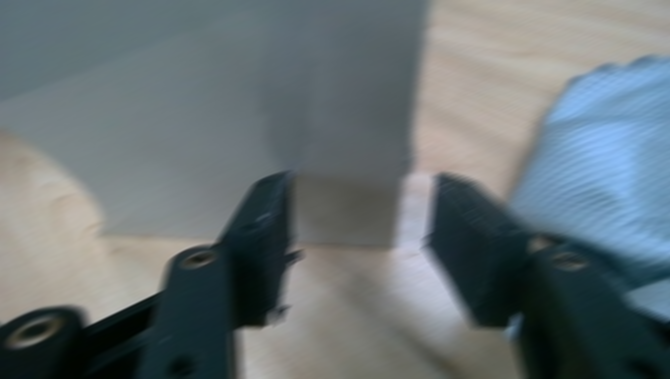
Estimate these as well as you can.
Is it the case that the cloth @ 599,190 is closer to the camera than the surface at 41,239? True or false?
True.

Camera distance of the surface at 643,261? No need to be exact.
About 106 mm.

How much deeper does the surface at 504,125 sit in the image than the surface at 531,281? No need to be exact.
About 108 mm.

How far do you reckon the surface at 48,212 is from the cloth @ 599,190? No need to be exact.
About 246 mm.

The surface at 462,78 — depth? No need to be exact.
About 197 mm.

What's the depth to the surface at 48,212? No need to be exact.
About 170 mm.

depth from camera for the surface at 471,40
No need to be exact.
About 215 mm.

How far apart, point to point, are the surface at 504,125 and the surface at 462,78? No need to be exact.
About 41 mm.

